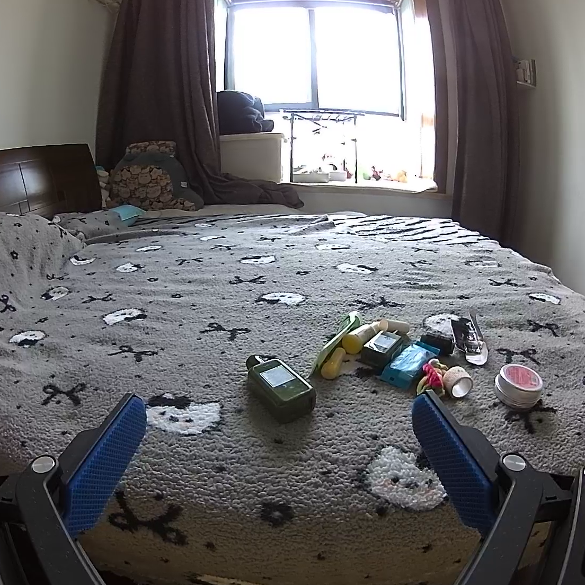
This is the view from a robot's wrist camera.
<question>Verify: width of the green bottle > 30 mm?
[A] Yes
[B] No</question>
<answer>[A] Yes</answer>
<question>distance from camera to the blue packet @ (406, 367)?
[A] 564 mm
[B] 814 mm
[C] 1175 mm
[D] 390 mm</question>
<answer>[D] 390 mm</answer>
